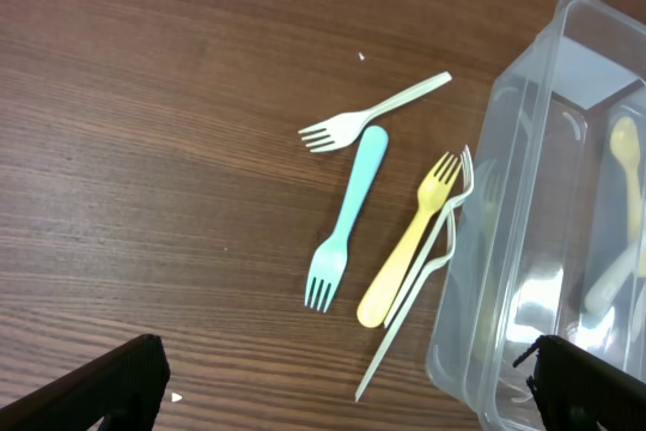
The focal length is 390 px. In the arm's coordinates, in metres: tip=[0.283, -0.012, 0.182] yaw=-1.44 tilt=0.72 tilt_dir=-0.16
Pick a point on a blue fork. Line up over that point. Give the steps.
Blue fork: pixel (329, 261)
Going straight down, the gripper lands at: (283, 322)
Error right in the picture ≈ 0.032 m
Error up in the picture ≈ 0.044 m
Picture right, in the arm's axes = (cos(yaw), sin(yaw)) = (cos(-1.44), sin(-1.44)) = (0.130, -0.991)
Picture up, in the arm's axes = (-sin(yaw), cos(yaw)) = (0.991, 0.130)
Move = error right * picture right + error up * picture up = 0.032 * (0.130, -0.991) + 0.044 * (0.991, 0.130) = (0.048, -0.026) m
Goal = tip + move = (0.283, -0.012) + (0.048, -0.026) = (0.331, -0.038) m
Length of the move = sqrt(0.048^2 + (-0.026)^2) = 0.055 m
Lined up already (within 0.02 m)? 0.055 >= 0.02, so no
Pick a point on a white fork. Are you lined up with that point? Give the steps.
White fork: pixel (331, 135)
Going straight down, the gripper lands at: (283, 322)
Error right in the picture ≈ 0.032 m
Error up in the picture ≈ 0.147 m
Picture right, in the arm's axes = (cos(yaw), sin(yaw)) = (cos(-1.44), sin(-1.44)) = (0.130, -0.991)
Picture up, in the arm's axes = (-sin(yaw), cos(yaw)) = (0.991, 0.130)
Move = error right * picture right + error up * picture up = 0.032 * (0.130, -0.991) + 0.147 * (0.991, 0.130) = (0.150, -0.013) m
Goal = tip + move = (0.283, -0.012) + (0.150, -0.013) = (0.433, -0.025) m
Length of the move = sqrt(0.150^2 + (-0.013)^2) = 0.151 m
Lined up (within 0.02 m)? 0.151 >= 0.02, so no
